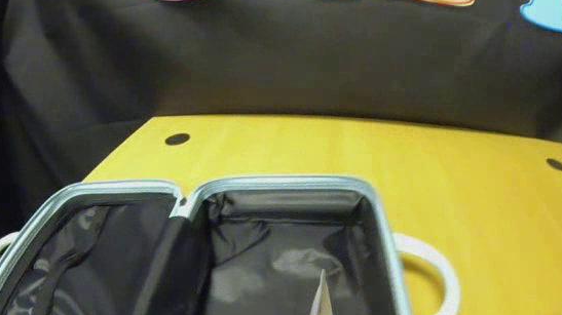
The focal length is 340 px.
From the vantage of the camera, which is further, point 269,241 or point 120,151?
point 120,151

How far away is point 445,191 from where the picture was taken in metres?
0.50

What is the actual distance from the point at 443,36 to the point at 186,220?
25.13 inches

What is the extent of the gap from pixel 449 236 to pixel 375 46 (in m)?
0.47

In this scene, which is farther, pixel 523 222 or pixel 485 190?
pixel 485 190

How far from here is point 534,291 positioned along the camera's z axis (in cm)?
28.9

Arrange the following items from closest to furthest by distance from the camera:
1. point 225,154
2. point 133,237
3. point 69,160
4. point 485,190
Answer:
1. point 133,237
2. point 485,190
3. point 225,154
4. point 69,160

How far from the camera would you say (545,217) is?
0.42 meters

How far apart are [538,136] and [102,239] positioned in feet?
3.24

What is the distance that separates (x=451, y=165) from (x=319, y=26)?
1.379ft

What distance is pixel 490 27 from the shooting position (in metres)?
0.57

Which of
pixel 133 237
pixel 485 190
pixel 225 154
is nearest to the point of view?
pixel 133 237

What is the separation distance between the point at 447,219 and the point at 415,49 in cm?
42.7

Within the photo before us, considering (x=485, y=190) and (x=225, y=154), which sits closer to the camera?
(x=485, y=190)

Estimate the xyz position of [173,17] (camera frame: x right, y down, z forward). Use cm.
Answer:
(-24.8, -36.8, 66.0)

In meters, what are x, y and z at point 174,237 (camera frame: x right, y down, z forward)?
(-0.114, 0.091, 0.323)

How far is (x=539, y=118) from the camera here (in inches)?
25.74

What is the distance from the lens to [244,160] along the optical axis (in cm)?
61.0

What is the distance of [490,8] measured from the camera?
54.1 cm

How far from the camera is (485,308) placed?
0.924 ft

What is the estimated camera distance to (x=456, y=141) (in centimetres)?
67.2

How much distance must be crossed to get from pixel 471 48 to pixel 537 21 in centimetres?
20.5

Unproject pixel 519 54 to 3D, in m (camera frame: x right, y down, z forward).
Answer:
(0.526, -0.305, 0.582)
